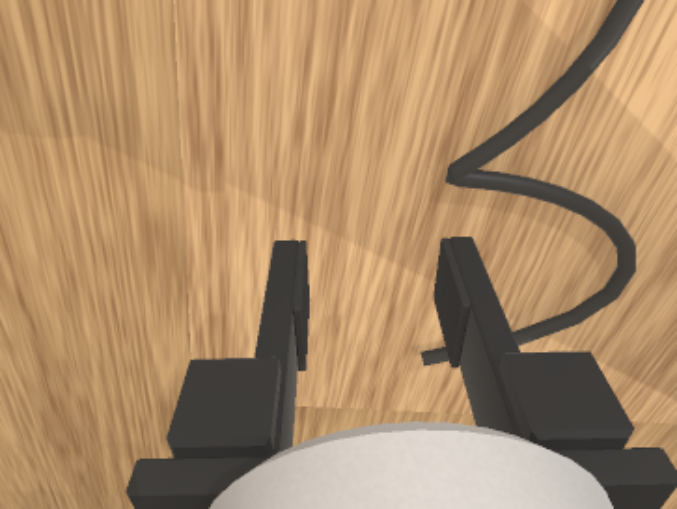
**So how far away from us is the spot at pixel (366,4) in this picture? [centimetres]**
12.4 cm

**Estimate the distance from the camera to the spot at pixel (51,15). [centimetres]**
12.4 cm

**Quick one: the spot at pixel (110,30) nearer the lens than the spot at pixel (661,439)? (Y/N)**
Y

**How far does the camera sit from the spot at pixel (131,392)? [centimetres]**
22.5 cm

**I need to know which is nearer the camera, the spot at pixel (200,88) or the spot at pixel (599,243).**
the spot at pixel (200,88)

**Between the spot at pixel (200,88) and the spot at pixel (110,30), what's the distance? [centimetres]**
2.7 cm

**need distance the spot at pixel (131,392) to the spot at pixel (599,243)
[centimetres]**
21.0 cm

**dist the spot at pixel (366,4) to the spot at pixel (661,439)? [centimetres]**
28.1 cm

